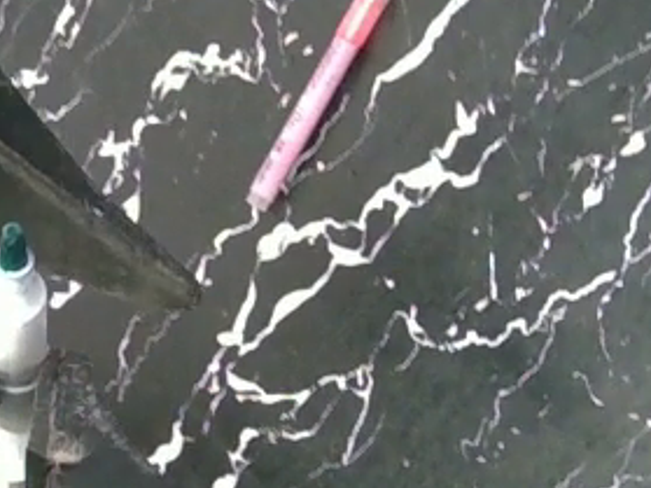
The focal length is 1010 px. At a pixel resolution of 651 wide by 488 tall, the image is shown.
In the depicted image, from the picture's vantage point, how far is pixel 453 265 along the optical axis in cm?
41.2

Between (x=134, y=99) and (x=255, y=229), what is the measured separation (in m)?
0.104

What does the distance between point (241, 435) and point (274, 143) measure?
0.421 feet

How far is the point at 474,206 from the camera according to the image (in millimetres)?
412

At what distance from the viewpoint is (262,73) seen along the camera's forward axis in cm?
47.1

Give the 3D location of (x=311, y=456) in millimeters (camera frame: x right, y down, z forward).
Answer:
(-8, 88, 431)

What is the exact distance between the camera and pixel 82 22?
53.5 cm

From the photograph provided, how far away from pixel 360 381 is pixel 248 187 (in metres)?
0.102

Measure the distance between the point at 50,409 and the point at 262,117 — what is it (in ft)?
1.201

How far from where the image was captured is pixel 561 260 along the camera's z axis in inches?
15.46

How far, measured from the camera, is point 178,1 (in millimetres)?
501

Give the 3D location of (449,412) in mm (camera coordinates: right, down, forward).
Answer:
(44, 63, 405)

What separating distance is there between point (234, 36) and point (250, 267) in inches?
4.35

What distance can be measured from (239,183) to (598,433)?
183 millimetres

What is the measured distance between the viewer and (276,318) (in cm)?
44.8

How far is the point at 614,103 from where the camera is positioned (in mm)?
392

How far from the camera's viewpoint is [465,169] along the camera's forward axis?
41.5 cm

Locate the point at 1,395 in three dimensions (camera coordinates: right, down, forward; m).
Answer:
(-0.039, 0.018, 0.118)
